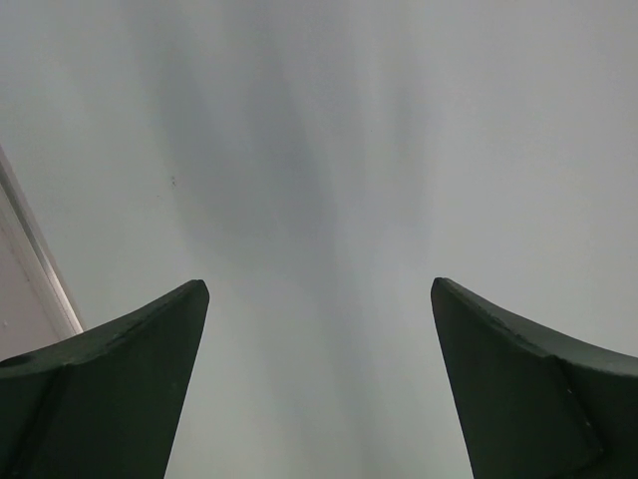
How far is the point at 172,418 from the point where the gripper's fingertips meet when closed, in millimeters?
65

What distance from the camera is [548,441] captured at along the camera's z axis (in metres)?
0.074

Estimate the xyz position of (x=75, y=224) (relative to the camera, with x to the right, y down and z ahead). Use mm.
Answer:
(-163, -12, 254)

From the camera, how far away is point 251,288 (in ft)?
0.840

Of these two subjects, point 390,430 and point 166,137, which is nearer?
point 166,137

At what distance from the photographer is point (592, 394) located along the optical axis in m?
0.061

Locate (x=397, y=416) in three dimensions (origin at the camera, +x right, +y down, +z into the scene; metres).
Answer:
(0.055, 0.127, 0.282)

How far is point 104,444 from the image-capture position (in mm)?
80

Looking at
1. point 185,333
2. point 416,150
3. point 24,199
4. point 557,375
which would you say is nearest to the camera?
point 557,375

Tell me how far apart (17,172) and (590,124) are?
1.110 feet

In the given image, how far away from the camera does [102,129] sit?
23.1cm

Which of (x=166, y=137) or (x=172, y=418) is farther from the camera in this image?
(x=166, y=137)

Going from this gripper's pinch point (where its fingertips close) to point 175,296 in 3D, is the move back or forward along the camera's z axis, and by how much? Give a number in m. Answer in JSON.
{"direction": "back", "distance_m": 0.029}

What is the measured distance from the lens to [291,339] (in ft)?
0.874

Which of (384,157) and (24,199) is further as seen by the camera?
(24,199)

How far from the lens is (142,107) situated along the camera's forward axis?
0.224 metres

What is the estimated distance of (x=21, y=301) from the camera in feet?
0.965

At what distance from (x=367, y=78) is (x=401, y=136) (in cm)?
3.5

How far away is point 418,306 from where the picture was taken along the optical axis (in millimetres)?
248

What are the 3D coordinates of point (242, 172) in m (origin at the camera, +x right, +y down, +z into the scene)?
(-0.047, -0.042, 0.230)

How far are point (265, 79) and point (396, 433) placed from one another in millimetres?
258

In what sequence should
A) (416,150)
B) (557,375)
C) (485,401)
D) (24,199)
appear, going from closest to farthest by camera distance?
(557,375)
(485,401)
(416,150)
(24,199)

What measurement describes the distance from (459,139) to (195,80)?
0.149 metres

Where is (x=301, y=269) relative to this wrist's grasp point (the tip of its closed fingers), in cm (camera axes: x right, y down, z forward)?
(-1.1, 0.0, 9.8)

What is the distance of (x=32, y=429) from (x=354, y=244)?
19.0cm

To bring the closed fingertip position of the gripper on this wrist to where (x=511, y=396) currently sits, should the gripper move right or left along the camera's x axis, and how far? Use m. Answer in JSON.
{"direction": "right", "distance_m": 0.045}
